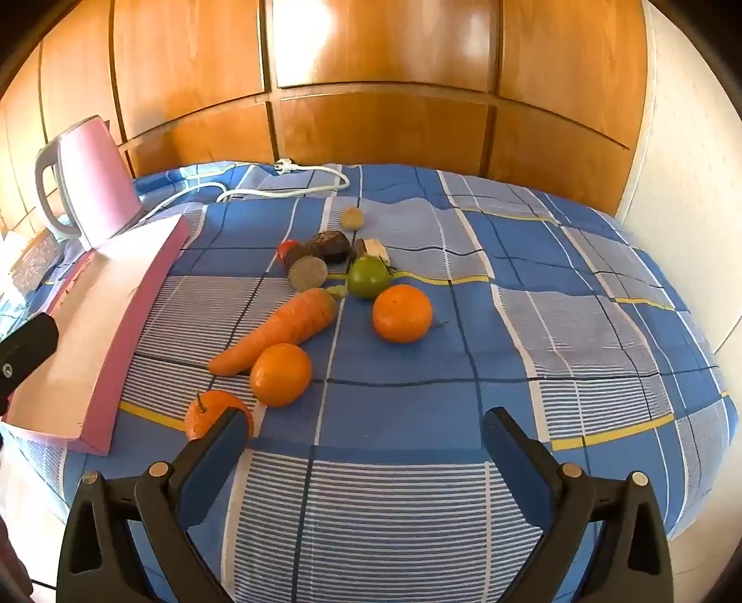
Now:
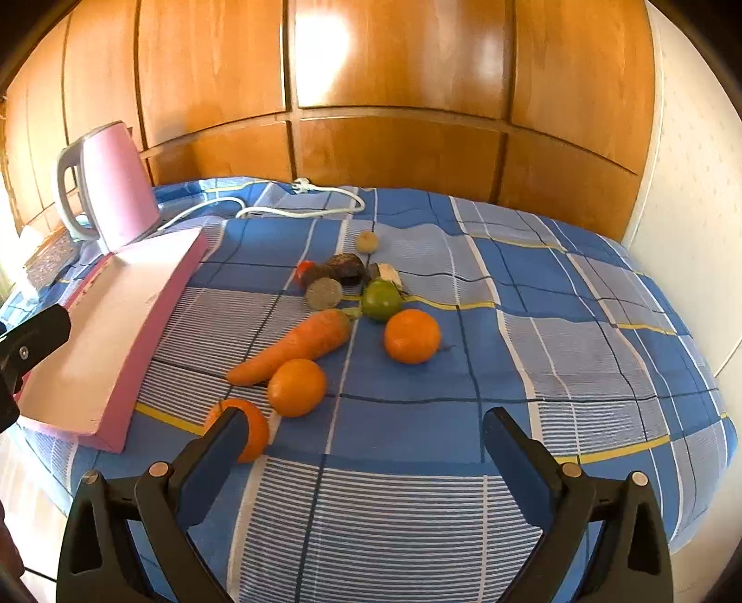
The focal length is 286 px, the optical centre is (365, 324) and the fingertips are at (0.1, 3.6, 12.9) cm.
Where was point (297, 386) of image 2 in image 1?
[280, 372]
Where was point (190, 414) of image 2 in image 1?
[172, 409]
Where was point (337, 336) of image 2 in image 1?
[322, 316]
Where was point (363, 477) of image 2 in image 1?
[355, 468]
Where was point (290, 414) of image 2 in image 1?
[275, 403]
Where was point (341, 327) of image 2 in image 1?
[326, 307]
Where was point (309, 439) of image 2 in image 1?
[296, 430]
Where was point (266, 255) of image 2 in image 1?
[248, 238]
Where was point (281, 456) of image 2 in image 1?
[267, 449]
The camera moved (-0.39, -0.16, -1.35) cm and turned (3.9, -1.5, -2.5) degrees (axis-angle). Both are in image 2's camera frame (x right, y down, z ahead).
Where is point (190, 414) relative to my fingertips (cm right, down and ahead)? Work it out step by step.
In image 1: (172, 409)
Lens distortion: too large to triangulate
Depth by eye ~ 16.6 cm
Right of the camera ~ -12.2 cm
Down from the camera ~ 6.3 cm
Offset = (right, down, depth) - fingertips = (-12.2, 6.3, 16.6) - (0.1, 3.6, 12.9) = (-12.3, 2.7, 3.7) cm
Is that point where the fingertips would close? no
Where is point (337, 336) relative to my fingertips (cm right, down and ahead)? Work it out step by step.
In image 1: (322, 316)
Lens distortion: small
With the camera's turn undone = (322, 316) rotated by (-3.9, 1.5, 2.5) degrees = (330, 334)
Shift in x = 330 - 337 = -7 px, too small to triangulate
Depth by eye ~ 20.6 cm
Right of the camera = (x - centre x) * depth / focal length = (337 - 365) * 20.6 / 286 = -2.0 cm
Down from the camera = (y - centre y) * depth / focal length = (336 - 324) * 20.6 / 286 = 0.9 cm
Offset = (right, down, depth) - fingertips = (-2.0, 0.9, 20.6) - (0.1, 3.6, 12.9) = (-2.1, -2.7, 7.7) cm
Is that point where the fingertips would close? no
